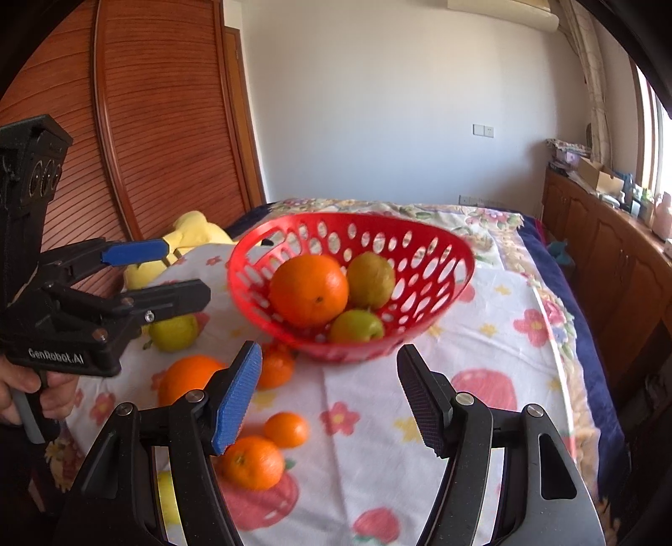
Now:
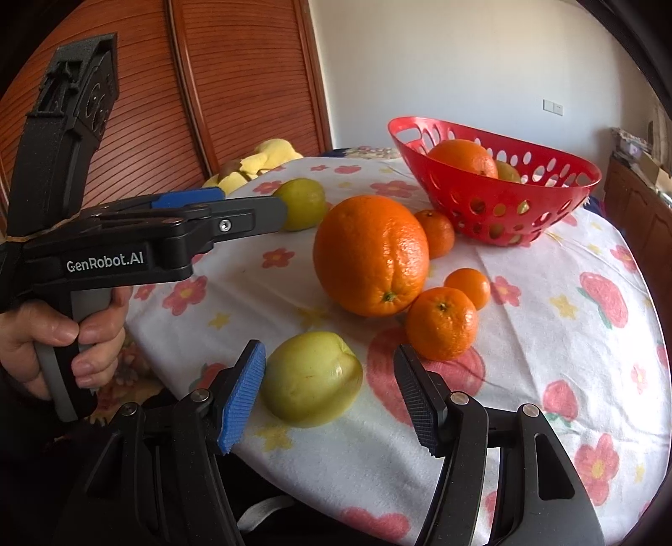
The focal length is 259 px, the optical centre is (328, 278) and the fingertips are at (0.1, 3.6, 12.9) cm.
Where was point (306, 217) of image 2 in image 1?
[175, 344]
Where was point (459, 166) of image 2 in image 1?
[290, 300]
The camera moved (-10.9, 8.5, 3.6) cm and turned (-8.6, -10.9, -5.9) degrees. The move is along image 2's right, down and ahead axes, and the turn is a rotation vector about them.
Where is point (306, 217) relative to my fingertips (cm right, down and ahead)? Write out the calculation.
Match in image 1: (175, 344)
Lens distortion: too large to triangulate
Depth ≈ 26.6 cm
Right of the camera ≈ -2.4 cm
Down from the camera ≈ -6.4 cm
Offset = (right, down, depth) - fingertips = (-2.4, -6.4, 26.6) - (0.1, 3.6, 12.9) = (-2.5, -10.0, 13.7) cm
Between the fingers? no
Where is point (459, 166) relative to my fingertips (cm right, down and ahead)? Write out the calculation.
Match in image 1: (290, 300)
Lens distortion: too large to triangulate
Depth ≈ 20.7 cm
Right of the camera ≈ 12.4 cm
Down from the camera ≈ -10.7 cm
Offset = (right, down, depth) - fingertips = (12.4, -10.7, 20.7) - (0.1, 3.6, 12.9) = (12.3, -14.3, 7.8) cm
Between the fingers? no
